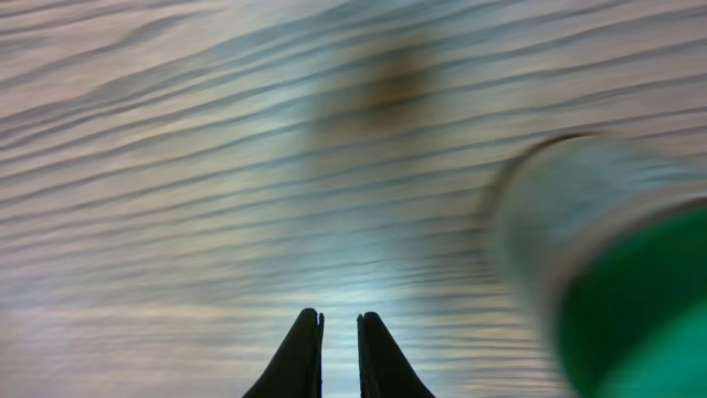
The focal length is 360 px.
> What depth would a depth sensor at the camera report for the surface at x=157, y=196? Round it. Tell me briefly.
Looks like 15 cm.
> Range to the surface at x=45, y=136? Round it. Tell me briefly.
About 14 cm.
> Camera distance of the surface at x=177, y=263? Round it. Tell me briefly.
Somewhere near 16 cm.
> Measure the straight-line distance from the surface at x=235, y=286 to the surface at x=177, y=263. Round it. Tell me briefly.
About 3 cm apart.
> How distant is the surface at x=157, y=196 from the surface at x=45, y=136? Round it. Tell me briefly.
My estimate is 5 cm.
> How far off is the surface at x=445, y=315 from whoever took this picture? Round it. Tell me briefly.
Roughly 17 cm from the viewpoint.
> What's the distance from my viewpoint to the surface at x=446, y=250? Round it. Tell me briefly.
It's about 15 cm away.
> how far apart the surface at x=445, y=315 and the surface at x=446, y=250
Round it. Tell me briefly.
Somewhere around 4 cm.
